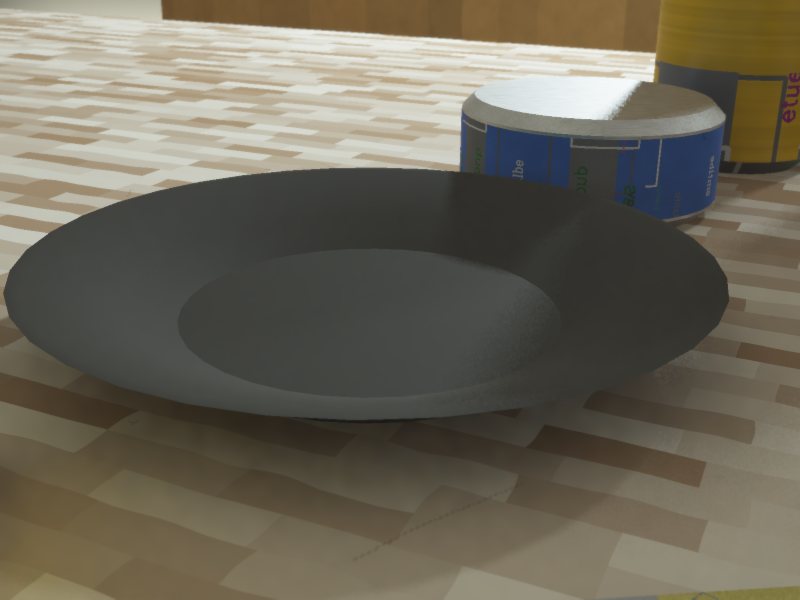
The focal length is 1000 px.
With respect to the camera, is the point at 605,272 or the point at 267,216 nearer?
the point at 605,272

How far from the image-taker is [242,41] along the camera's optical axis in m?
0.704

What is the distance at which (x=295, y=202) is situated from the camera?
11.28 inches

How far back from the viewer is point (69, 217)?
0.314 metres

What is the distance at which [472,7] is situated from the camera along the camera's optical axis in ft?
11.077

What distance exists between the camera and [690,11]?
0.358m

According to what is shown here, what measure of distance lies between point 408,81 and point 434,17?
10.106 ft

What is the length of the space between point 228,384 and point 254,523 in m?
0.031

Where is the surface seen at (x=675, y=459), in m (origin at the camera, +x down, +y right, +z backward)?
(0.029, 0.050, -0.181)

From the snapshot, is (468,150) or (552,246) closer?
(552,246)

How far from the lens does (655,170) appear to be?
0.294 m

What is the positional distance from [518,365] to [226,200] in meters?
0.112

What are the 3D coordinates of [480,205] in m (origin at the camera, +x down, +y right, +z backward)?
(-0.027, 0.023, -0.285)

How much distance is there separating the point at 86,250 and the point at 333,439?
90 millimetres

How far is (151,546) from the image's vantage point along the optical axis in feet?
0.510

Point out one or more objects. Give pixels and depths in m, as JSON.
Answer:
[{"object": "plate", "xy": [366, 293], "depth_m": 0.245}]

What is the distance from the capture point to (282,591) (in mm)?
146

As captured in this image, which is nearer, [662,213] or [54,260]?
[54,260]
